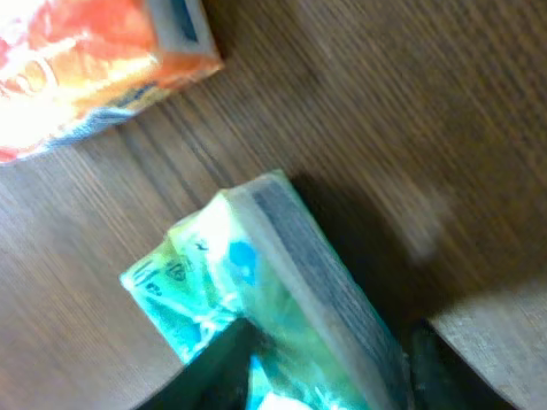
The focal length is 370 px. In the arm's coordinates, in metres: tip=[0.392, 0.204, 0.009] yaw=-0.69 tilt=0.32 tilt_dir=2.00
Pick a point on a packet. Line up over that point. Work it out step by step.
Packet: at (74, 60)
Going straight down, the gripper lands at: (324, 339)
Error right in the picture ≈ -0.055 m
Error up in the picture ≈ 0.066 m
Picture right, in the arm's axes = (cos(yaw), sin(yaw)) = (cos(-0.69), sin(-0.69)) = (0.771, -0.637)
Picture up, in the arm's axes = (-sin(yaw), cos(yaw)) = (0.637, 0.771)
Move = error right × picture right + error up × picture up = -0.055 × (0.771, -0.637) + 0.066 × (0.637, 0.771) = (0.000, 0.086) m
Target = tip + move = (0.392, 0.204) + (0.000, 0.086) = (0.392, 0.290) m
Distance to move = √(0.000² + 0.086²) = 0.086 m
Lined up before moving (within 0.02 m)? 0.086 ≥ 0.02, so no
